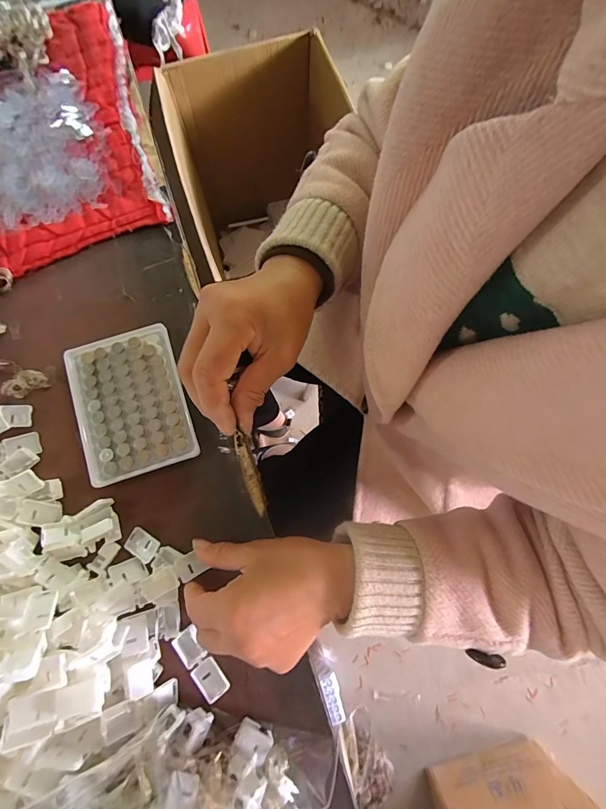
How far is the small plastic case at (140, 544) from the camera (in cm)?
32.3
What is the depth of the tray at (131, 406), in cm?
34.5
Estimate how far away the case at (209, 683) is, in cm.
30.0
